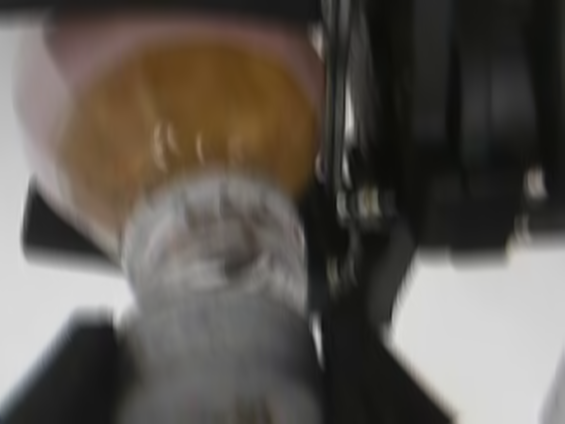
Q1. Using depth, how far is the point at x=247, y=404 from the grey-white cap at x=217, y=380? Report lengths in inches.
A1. 0.2

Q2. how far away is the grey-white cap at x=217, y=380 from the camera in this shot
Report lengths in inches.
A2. 4.0

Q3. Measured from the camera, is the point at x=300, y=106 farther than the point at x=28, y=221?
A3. No

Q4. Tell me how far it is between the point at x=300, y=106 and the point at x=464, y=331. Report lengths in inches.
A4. 13.6

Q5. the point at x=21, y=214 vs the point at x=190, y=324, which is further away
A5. point at x=21, y=214

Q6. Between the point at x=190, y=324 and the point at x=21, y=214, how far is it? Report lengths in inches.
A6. 11.3

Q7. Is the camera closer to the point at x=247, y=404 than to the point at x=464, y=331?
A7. Yes

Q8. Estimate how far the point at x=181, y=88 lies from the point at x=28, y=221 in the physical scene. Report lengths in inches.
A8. 2.9

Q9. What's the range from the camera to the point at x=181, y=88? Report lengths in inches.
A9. 5.7

